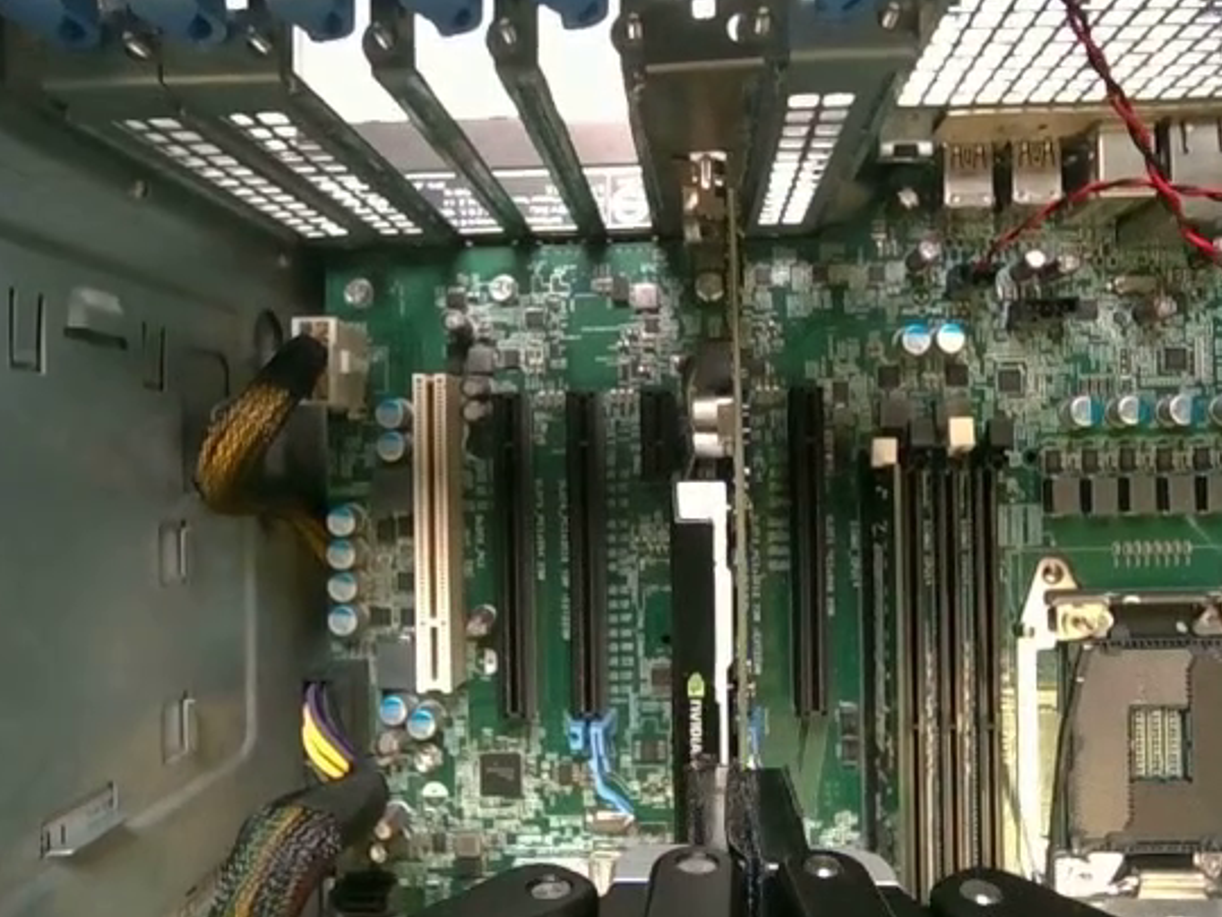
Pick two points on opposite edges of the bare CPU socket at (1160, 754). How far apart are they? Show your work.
True size ≈ 5.6 cm
Opposite edges: (1159, 647), (1162, 851)
Size in the image = sqrt((1162 - 1159)^2 + (851 - 647)^2) = 204 px
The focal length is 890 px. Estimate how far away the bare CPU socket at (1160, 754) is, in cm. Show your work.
Distance from the camera = focal length * true size / size in the image = 890 * 5.6 / 204 = 24.4 cm
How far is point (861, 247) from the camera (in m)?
0.250
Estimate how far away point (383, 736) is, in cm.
24.2
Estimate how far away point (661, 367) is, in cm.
25.2
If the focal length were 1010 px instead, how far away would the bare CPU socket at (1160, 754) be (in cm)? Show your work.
Distance from the camera = focal length * true size / size in the image = 1010 * 5.6 / 204 = 27.7 cm
